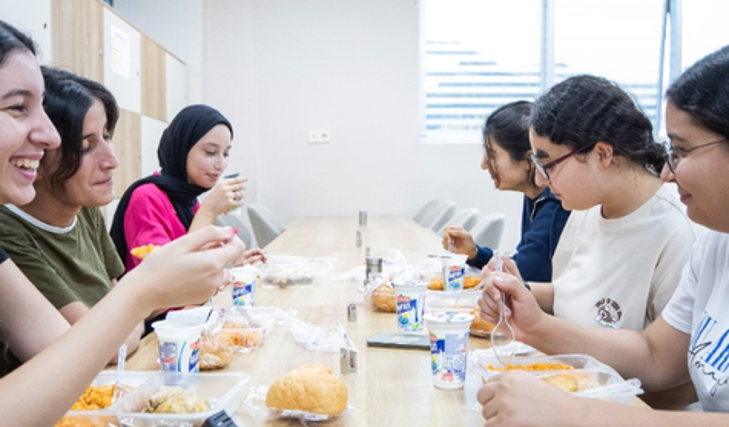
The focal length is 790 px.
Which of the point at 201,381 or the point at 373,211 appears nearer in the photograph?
the point at 201,381

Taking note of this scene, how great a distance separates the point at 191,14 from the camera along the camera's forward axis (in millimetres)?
6271

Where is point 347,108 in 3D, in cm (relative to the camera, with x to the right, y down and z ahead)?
(-14, -87, 668)

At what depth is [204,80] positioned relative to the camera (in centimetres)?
650

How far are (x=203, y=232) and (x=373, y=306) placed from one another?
1067 mm

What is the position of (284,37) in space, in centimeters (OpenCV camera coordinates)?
(-66, -144, 664)

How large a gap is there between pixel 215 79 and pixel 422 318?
5186 mm

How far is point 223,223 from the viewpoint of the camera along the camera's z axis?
4028 millimetres

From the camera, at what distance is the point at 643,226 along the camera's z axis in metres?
1.81

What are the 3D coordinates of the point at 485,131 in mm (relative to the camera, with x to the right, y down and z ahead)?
(447, -300, 2960)

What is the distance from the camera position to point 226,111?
6558 millimetres

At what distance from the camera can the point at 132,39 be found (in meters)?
5.09

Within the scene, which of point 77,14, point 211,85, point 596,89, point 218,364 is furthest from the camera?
point 211,85

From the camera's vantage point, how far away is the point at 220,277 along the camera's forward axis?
1.07 meters

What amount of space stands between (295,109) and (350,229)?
215cm

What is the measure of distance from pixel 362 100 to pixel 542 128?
4.81 metres

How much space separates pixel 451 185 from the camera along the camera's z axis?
6714mm

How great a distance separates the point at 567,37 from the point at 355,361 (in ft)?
19.4

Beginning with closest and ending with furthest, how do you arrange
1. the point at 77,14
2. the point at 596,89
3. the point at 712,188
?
1. the point at 712,188
2. the point at 596,89
3. the point at 77,14

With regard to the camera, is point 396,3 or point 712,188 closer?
point 712,188

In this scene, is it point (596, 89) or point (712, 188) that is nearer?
point (712, 188)

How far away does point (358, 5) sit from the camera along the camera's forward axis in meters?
6.63

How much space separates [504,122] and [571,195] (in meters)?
1.02
